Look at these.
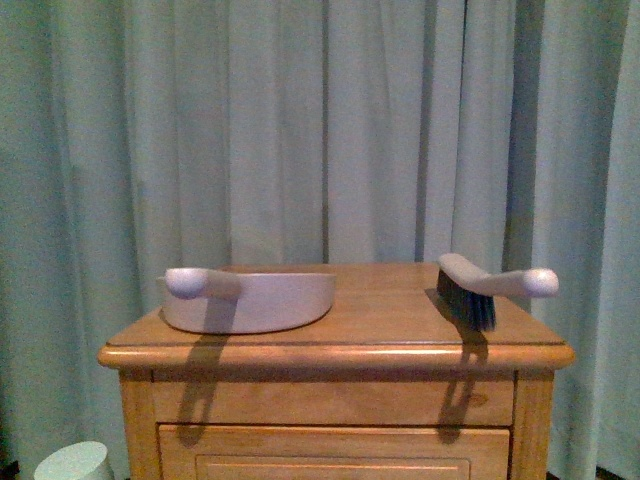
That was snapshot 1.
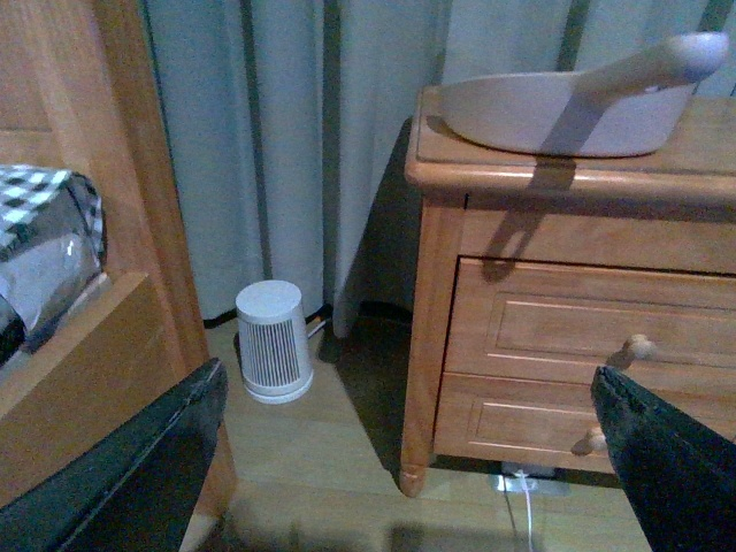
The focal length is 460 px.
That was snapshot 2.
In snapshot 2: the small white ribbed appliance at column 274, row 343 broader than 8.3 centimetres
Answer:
Yes.
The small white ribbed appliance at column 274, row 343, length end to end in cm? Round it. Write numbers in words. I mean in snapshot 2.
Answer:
Twenty-two centimetres.
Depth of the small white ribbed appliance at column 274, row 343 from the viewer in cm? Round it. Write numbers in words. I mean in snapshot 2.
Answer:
Seventy-eight centimetres.
